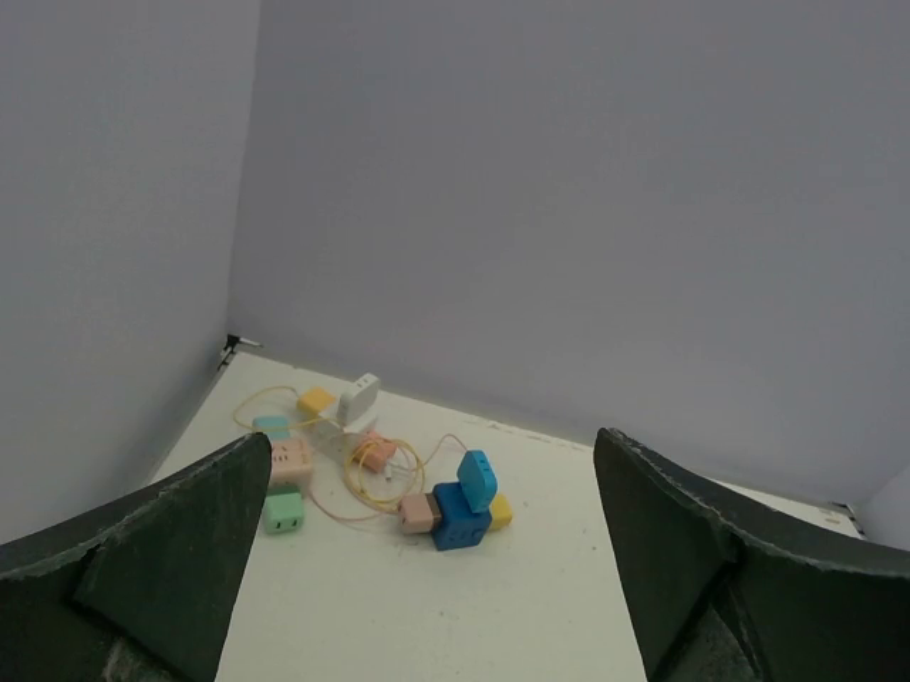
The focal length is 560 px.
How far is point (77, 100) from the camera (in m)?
0.385
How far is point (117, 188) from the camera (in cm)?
46.4
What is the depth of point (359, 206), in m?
0.755
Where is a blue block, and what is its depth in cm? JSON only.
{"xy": [462, 529], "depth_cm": 66.4}
